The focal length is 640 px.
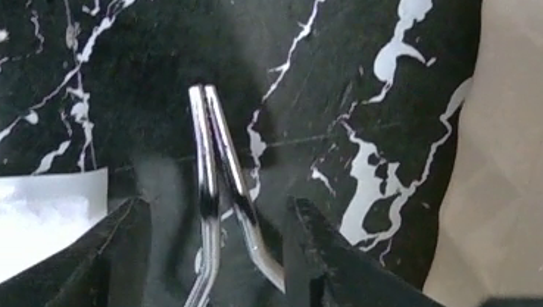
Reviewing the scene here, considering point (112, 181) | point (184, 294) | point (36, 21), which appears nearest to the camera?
point (36, 21)

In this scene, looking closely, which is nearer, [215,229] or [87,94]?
[87,94]

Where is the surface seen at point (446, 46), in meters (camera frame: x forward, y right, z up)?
(0.161, 0.044, 0.027)

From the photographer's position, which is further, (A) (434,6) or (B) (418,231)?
(B) (418,231)

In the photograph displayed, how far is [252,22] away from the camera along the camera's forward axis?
0.143 meters

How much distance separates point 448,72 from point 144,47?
78 mm

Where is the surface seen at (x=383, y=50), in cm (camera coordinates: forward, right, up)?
(15.6, 2.7, 2.5)

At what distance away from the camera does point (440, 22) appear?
0.514 ft

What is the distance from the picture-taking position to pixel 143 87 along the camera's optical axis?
0.470 ft

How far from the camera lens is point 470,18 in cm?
15.9

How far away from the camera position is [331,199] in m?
0.176

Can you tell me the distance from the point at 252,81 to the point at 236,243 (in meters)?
0.048

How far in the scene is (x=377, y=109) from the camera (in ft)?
0.541

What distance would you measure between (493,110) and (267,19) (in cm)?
5.5

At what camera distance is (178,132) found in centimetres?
15.2

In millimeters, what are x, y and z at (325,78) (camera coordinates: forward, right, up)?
(156, 13, 18)

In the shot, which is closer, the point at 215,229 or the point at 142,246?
the point at 142,246

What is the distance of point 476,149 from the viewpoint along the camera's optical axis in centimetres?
15.6

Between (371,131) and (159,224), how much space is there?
0.060 m

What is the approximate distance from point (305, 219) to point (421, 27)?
62mm

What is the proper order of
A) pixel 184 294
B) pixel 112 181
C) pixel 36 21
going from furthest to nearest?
pixel 184 294 → pixel 112 181 → pixel 36 21

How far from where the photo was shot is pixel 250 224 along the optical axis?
0.172m

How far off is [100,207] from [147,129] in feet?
0.075
